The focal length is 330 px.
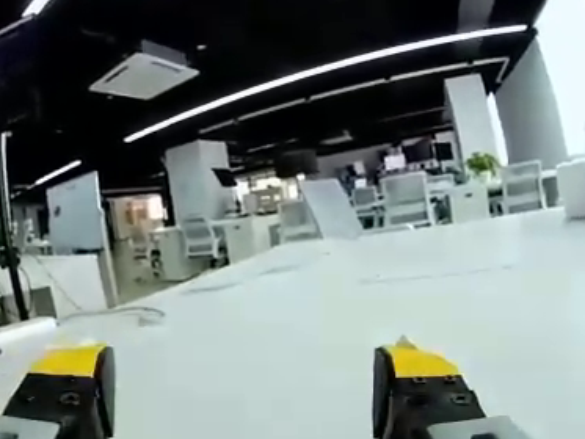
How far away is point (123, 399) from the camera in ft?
0.826

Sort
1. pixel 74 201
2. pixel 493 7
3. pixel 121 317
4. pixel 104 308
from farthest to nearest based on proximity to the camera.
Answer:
pixel 493 7, pixel 74 201, pixel 104 308, pixel 121 317

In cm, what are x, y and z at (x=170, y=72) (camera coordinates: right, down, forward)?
(-127.2, -157.1, 310.7)

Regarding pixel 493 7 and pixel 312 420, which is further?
pixel 493 7

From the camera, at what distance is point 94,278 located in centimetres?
185.9

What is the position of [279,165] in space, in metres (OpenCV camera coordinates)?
(-0.164, -0.728, 4.422)

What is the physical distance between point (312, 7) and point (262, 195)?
2.913 metres

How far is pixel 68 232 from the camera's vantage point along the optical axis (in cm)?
235.4

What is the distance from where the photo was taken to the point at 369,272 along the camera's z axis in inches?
26.18

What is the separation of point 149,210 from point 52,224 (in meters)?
2.402

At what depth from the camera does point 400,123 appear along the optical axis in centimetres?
537.0

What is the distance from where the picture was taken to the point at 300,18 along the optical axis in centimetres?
292.9

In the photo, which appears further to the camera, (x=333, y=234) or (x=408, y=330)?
(x=333, y=234)

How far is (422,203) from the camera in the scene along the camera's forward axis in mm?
2950

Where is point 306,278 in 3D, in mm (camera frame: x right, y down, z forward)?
(31, 124, 696)

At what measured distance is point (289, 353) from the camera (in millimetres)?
348

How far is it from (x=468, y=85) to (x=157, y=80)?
190.36 inches

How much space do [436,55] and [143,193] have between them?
5.119 meters

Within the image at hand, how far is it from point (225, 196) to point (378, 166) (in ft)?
8.490

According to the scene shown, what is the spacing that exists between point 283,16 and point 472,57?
3.436 metres

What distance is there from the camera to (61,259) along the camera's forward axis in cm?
167.1

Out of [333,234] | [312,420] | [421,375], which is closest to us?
[421,375]

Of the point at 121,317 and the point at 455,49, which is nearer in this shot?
the point at 121,317
